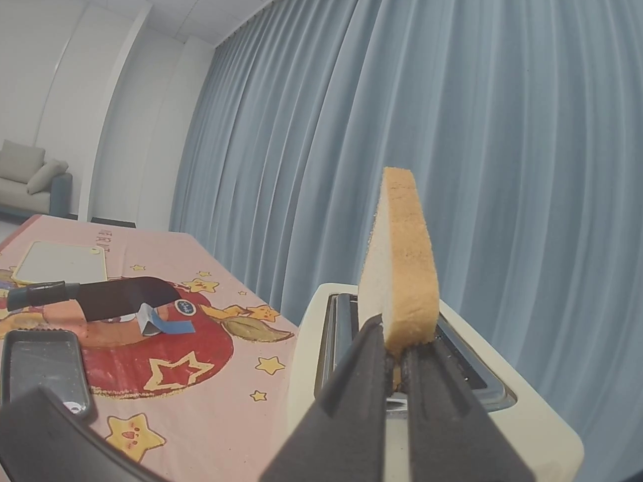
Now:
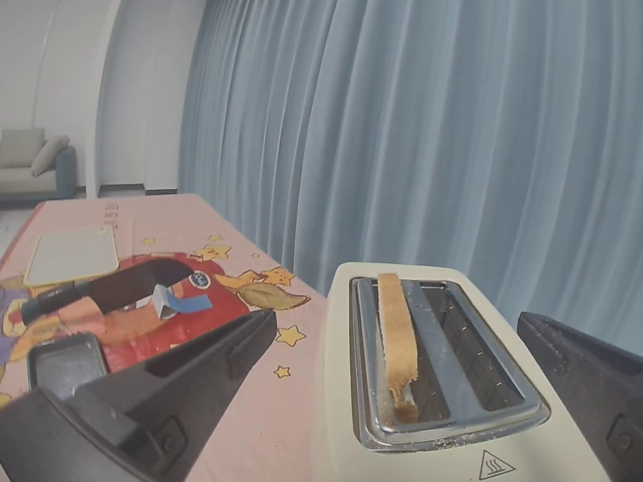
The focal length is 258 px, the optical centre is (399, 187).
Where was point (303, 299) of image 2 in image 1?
[286, 335]
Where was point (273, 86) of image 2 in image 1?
[272, 138]
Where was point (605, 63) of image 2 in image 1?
[578, 111]
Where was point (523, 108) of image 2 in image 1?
[504, 158]
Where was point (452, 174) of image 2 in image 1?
[439, 224]
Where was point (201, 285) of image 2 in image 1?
[186, 312]
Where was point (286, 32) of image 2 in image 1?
[287, 89]
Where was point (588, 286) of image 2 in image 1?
[580, 327]
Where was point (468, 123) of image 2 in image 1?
[453, 175]
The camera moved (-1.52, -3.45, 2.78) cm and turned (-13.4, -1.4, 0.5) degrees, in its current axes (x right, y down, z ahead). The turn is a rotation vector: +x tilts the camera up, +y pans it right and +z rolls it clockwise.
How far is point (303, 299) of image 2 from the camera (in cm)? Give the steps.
Match in image 1: (286, 335)
Lens distortion: too large to triangulate
Depth by eye ≈ 40.5 cm
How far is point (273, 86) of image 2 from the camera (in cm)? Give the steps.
Match in image 1: (272, 138)
Lens distortion: too large to triangulate
Depth by eye ≈ 131.6 cm
